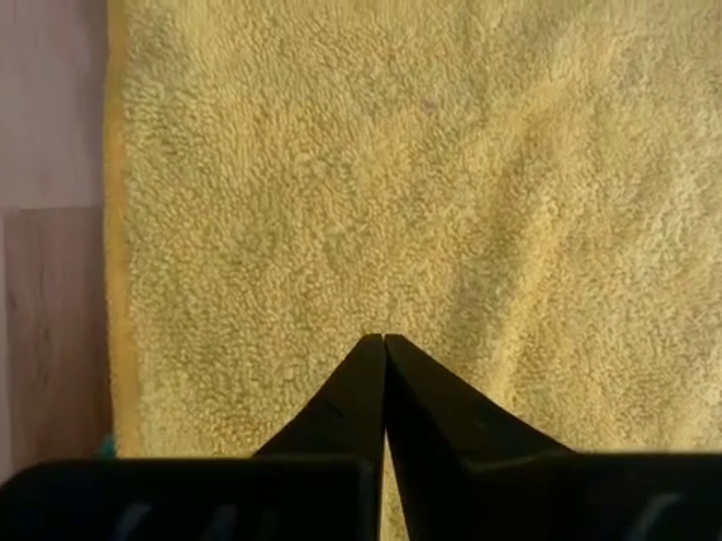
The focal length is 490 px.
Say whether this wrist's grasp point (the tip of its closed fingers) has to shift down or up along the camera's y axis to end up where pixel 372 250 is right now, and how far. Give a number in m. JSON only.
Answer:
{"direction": "up", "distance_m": 0.025}

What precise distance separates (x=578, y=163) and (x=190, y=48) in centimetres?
14.6

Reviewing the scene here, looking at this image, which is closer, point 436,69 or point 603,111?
point 436,69

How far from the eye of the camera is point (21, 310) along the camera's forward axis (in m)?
0.124

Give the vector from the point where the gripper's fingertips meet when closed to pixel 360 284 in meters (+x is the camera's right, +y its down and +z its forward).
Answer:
(-0.006, -0.014, 0.047)

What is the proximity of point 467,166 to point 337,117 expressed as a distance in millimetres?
49

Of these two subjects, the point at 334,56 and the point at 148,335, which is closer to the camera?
the point at 148,335

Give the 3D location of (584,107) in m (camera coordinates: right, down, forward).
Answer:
(0.088, -0.065, 0.196)

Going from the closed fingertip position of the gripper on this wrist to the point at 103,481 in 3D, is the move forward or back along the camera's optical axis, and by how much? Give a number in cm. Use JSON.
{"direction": "back", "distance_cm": 7.6}

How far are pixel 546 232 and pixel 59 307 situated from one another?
0.162m

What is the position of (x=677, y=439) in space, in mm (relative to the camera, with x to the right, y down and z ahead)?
(121, 65, 191)

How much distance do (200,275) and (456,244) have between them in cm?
8.5

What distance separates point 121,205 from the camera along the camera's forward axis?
5.32 inches

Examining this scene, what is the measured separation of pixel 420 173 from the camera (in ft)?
0.552

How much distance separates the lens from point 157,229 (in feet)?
0.452

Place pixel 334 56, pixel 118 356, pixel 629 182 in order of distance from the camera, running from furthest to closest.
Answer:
pixel 629 182, pixel 334 56, pixel 118 356

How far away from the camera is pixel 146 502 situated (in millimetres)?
35

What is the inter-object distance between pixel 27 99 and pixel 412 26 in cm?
12.6

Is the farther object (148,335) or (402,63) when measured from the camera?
(402,63)

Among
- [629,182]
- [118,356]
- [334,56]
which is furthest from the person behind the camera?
[629,182]

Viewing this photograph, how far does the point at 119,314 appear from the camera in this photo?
132 mm

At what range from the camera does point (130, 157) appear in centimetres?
13.8

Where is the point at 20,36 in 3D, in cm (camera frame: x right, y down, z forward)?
(-9.7, -6.6, 13.3)

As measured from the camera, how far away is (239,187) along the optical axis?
147mm

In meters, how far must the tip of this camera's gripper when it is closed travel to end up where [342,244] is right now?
0.055

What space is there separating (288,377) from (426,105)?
10.4cm

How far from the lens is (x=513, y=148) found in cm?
18.2
